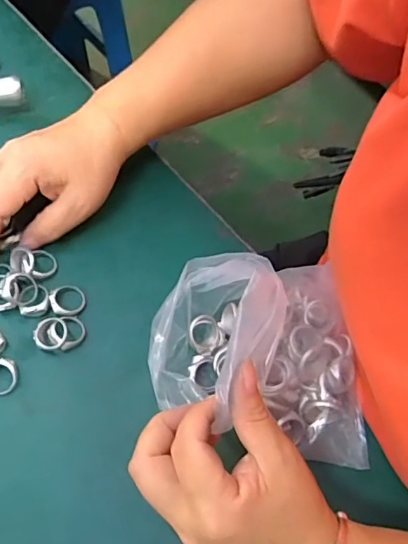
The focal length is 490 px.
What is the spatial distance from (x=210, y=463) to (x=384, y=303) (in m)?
0.125

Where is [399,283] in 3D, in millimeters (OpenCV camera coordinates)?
(97, 9, 258)

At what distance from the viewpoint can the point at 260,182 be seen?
1.315 m

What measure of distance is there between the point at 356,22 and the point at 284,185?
1.035 metres

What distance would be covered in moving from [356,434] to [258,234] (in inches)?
38.15

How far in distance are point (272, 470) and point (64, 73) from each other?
379 millimetres

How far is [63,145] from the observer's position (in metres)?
0.338

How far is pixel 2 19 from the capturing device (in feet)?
1.533

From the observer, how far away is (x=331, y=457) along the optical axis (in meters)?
0.313

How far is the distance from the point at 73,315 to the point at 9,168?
0.346ft

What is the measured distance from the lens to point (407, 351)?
10.40 inches

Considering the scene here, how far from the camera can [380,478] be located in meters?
0.311

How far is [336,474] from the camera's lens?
0.310m

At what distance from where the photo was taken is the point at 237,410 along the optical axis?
0.239 metres

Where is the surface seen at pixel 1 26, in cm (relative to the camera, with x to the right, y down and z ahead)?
(-18.3, -21.2, 46.3)

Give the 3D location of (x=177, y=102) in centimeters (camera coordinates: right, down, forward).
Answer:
(-2.1, -11.5, 37.0)

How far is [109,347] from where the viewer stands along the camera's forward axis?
33.7 cm
